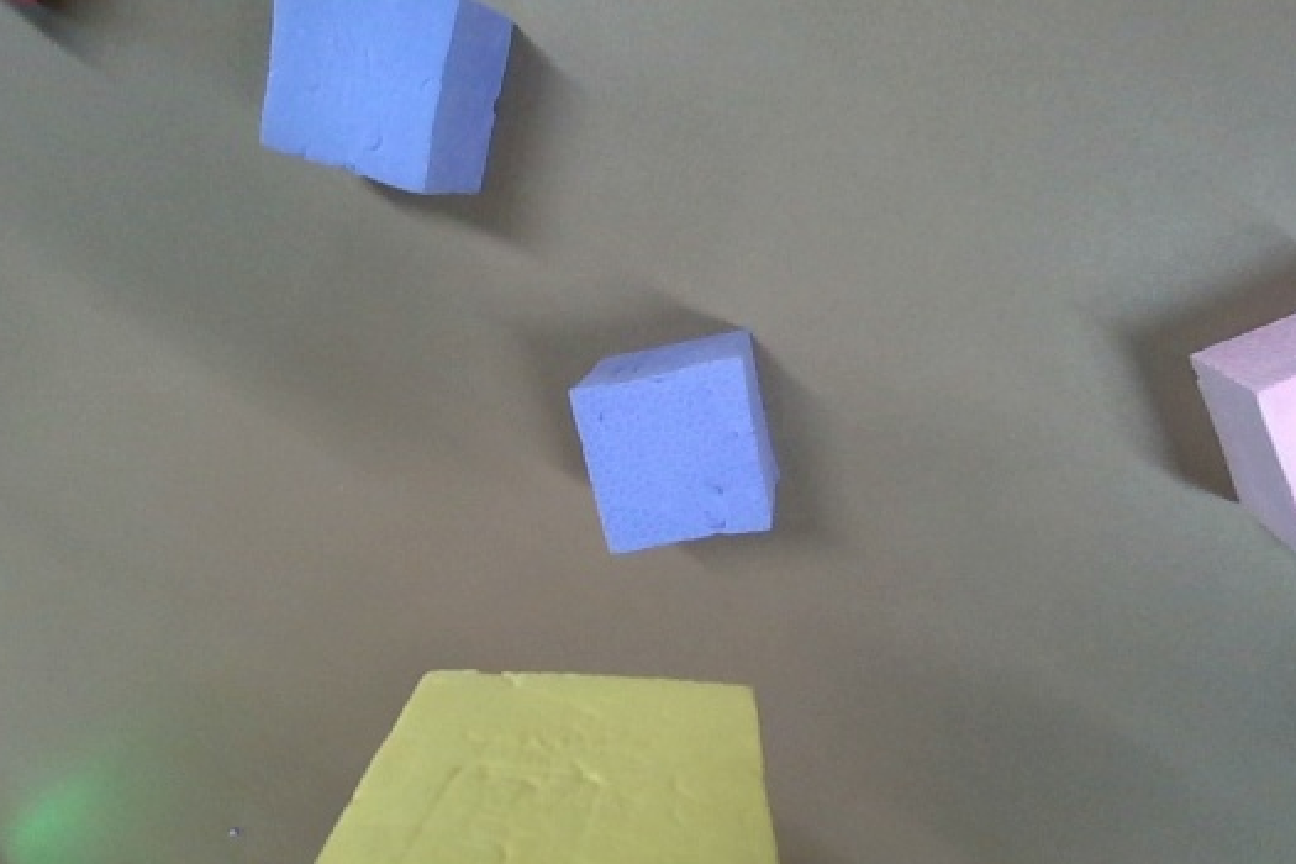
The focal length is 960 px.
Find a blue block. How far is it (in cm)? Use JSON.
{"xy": [386, 62], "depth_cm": 29.4}
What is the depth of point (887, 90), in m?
0.323
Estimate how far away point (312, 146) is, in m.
0.308
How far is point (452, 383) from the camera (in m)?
0.392
